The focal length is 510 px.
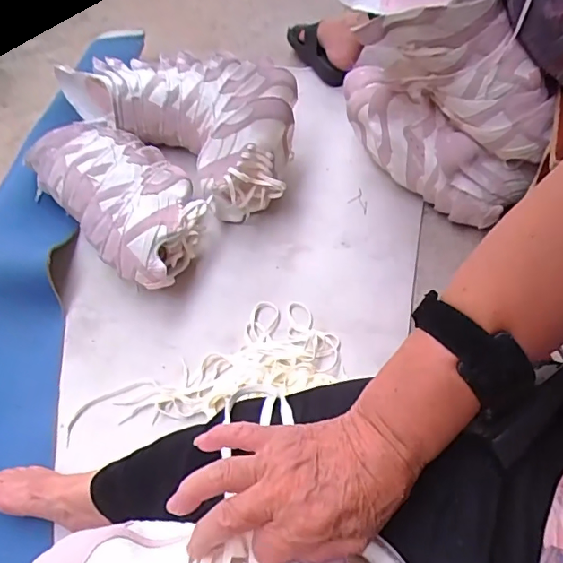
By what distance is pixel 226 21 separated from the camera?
115.1 centimetres

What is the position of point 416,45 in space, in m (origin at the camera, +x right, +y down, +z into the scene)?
(0.190, -0.332, 0.722)

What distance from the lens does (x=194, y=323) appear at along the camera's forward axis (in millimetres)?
814

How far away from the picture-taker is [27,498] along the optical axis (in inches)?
24.91

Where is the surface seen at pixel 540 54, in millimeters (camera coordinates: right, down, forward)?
(351, -308, 696)

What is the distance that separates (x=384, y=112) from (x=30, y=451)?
75.0cm

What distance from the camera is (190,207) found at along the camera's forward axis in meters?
0.811

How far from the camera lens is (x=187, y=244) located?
860 mm

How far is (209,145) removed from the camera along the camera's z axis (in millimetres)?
824

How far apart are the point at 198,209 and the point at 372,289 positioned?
0.312 m

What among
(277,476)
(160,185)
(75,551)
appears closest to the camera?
(277,476)

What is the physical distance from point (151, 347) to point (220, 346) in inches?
4.25

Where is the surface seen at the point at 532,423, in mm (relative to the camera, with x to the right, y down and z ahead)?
(151, 85, 309)

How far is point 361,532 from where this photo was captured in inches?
11.31

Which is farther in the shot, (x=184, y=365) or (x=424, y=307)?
(x=184, y=365)

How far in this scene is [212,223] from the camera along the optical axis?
35.13 inches

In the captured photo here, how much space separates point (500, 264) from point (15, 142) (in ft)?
3.328

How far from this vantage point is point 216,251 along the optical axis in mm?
883

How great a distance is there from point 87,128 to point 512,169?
701 millimetres

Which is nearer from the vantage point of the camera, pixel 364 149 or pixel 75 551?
pixel 75 551

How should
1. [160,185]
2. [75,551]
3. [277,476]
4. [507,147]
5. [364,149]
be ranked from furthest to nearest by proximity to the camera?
[364,149] > [160,185] > [507,147] > [75,551] > [277,476]

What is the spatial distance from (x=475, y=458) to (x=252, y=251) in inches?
24.20
